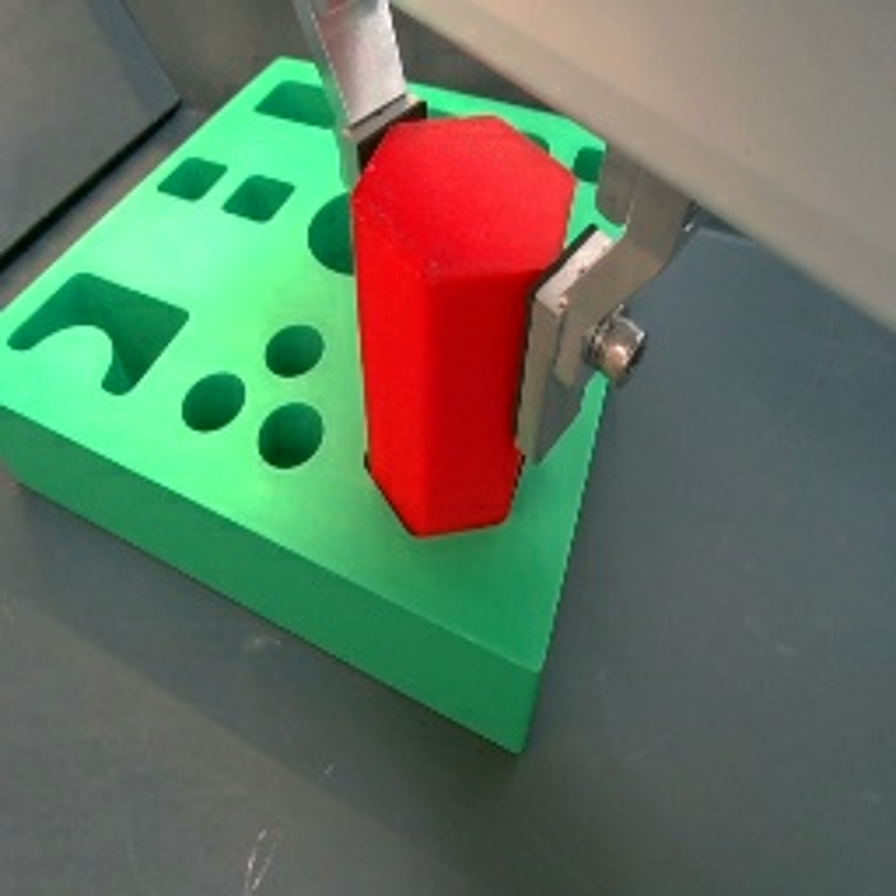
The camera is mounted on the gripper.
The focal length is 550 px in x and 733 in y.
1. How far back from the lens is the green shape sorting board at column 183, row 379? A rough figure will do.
196 mm
